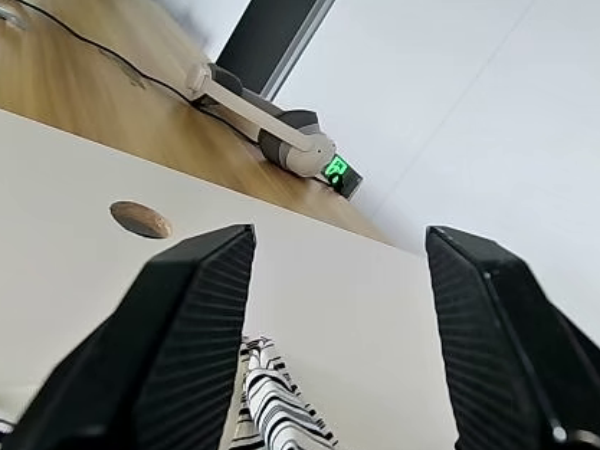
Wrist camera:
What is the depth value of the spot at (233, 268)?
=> 92 millimetres
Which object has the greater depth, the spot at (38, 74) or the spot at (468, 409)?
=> the spot at (38, 74)
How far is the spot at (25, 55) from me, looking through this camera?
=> 534 millimetres
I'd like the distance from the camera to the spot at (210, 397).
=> 78 millimetres
